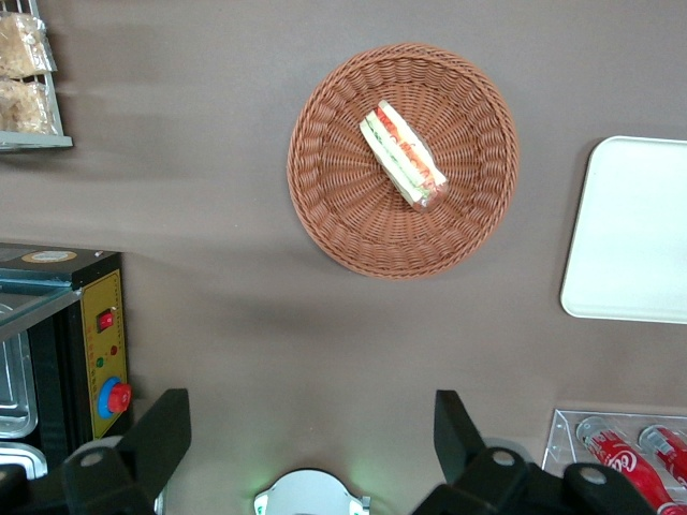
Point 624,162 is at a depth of 582 mm.
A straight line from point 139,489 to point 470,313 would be 605 mm long.
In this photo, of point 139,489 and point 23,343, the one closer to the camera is point 139,489.
